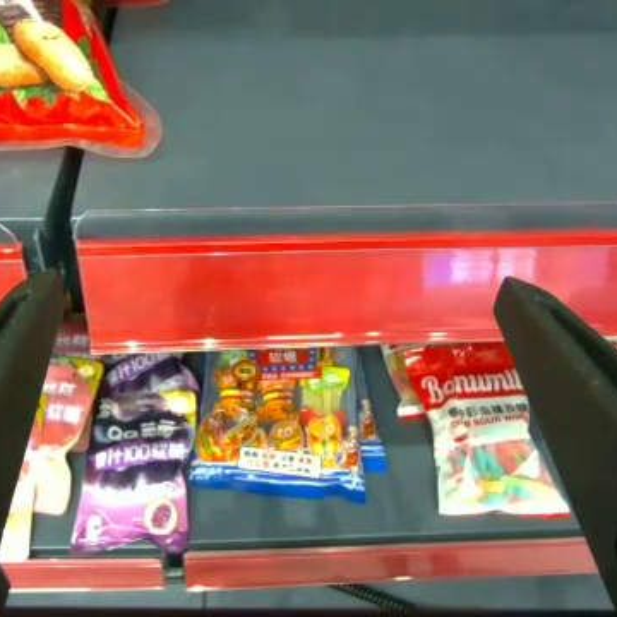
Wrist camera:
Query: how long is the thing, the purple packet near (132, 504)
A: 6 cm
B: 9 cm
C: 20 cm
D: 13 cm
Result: D
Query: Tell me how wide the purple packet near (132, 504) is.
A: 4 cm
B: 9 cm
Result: B
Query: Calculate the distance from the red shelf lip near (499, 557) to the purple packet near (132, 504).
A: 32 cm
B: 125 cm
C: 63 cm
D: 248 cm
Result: A
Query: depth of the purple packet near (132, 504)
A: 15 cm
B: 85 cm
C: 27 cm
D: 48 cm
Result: D
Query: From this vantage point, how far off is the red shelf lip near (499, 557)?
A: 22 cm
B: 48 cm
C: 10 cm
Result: B
